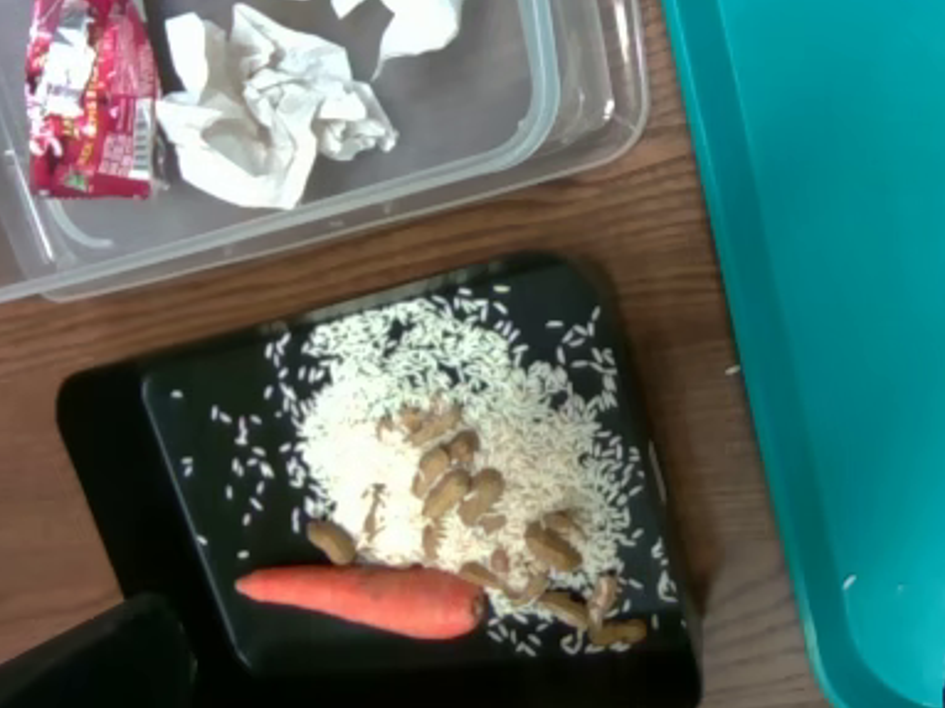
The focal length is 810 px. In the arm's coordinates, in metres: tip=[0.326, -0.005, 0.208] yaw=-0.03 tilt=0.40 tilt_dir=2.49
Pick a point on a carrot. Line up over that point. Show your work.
Carrot: at (423, 603)
Where the gripper would land: (753, 330)
Error right in the picture: about -0.132 m
Error up in the picture: about -0.128 m
Picture right, in the arm's axes = (cos(yaw), sin(yaw)) = (cos(-0.03), sin(-0.03)) = (1.000, -0.030)
Picture up, in the arm's axes = (-sin(yaw), cos(yaw)) = (0.030, 1.000)
Move = error right * picture right + error up * picture up = -0.132 * (1.000, -0.030) + (-0.128) * (0.030, 1.000) = (-0.136, -0.124) m
Target = tip + move = (0.326, -0.005) + (-0.136, -0.124) = (0.190, -0.129) m
Distance to move = sqrt((-0.136)^2 + (-0.124)^2) = 0.184 m
Lined up already (within 0.02 m)? 0.184 >= 0.02, so no
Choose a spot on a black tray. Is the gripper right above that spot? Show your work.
Black tray: at (307, 674)
Where the gripper would land: (753, 330)
Error right in the picture: about -0.211 m
Error up in the picture: about -0.195 m
Picture right, in the arm's axes = (cos(yaw), sin(yaw)) = (cos(-0.03), sin(-0.03)) = (1.000, -0.030)
Picture up, in the arm's axes = (-sin(yaw), cos(yaw)) = (0.030, 1.000)
Move = error right * picture right + error up * picture up = -0.211 * (1.000, -0.030) + (-0.195) * (0.030, 1.000) = (-0.217, -0.189) m
Target = tip + move = (0.326, -0.005) + (-0.217, -0.189) = (0.109, -0.194) m
Distance to move = sqrt((-0.217)^2 + (-0.189)^2) = 0.288 m
Lined up (within 0.02 m)? 0.288 >= 0.02, so no
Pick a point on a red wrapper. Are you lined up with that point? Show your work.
Red wrapper: at (92, 90)
Where the gripper would land: (753, 330)
Error right in the picture: about -0.272 m
Error up in the picture: about 0.086 m
Picture right, in the arm's axes = (cos(yaw), sin(yaw)) = (cos(-0.03), sin(-0.03)) = (1.000, -0.030)
Picture up, in the arm's axes = (-sin(yaw), cos(yaw)) = (0.030, 1.000)
Move = error right * picture right + error up * picture up = -0.272 * (1.000, -0.030) + 0.086 * (0.030, 1.000) = (-0.269, 0.094) m
Target = tip + move = (0.326, -0.005) + (-0.269, 0.094) = (0.057, 0.089) m
Distance to move = sqrt((-0.269)^2 + 0.094^2) = 0.285 m
Lined up (within 0.02 m)? 0.285 >= 0.02, so no
